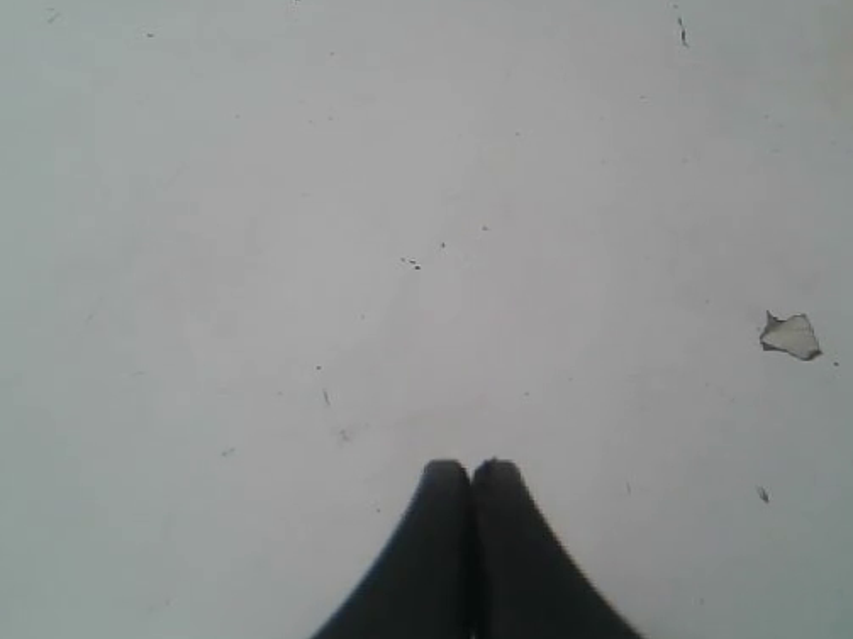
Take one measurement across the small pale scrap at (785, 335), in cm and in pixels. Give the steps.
Real size ≈ 1.8 cm
Edge pixels: (762, 335), (814, 337)
Size in pixels = √((814 − 762)² + (337 − 335)²) = 52 px
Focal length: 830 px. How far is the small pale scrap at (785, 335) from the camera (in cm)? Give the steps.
Distance = focal length × real size ÷ size in pixels = 830 × 1.8 ÷ 52 = 28.7 cm
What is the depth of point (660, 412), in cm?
26.9
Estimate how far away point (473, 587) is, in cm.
9.0
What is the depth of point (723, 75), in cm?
40.8
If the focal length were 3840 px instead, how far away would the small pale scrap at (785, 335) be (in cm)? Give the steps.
Distance = focal length × real size ÷ size in pixels = 3840 × 1.8 ÷ 52 = 132.9 cm
